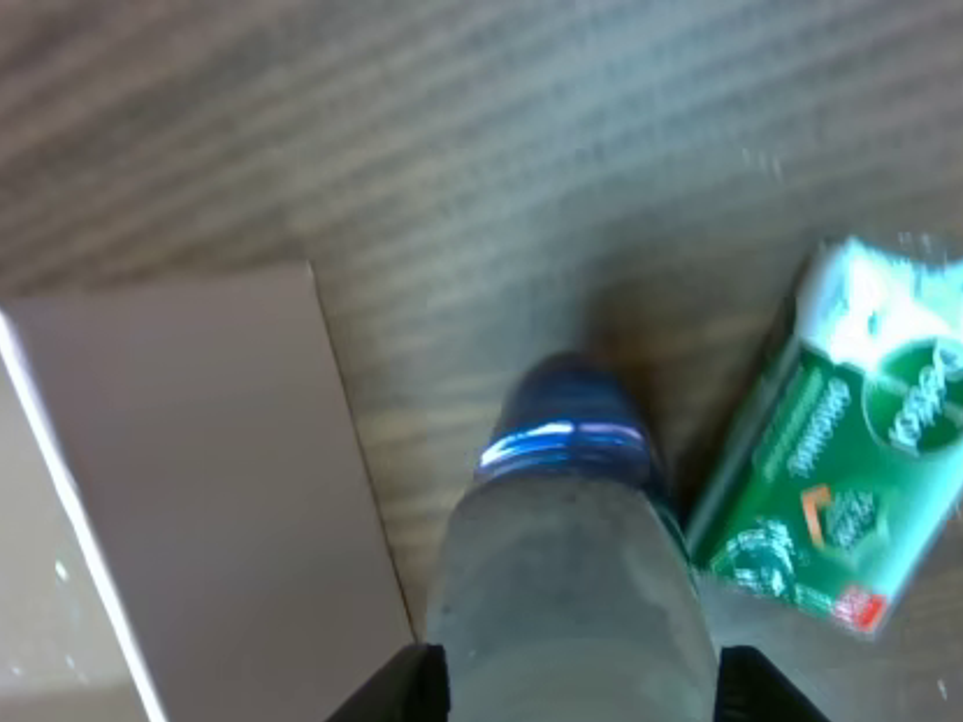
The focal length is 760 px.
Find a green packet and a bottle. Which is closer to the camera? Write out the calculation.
Green packet: pixel (908, 363), depth ≈ 16.9 cm
Bottle: pixel (567, 623), depth ≈ 9.8 cm
Depths: 9.8 < 16.9
Closer to the camera: bottle
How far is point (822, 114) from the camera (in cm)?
18.5
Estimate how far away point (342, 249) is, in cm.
20.5
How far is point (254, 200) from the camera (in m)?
0.204
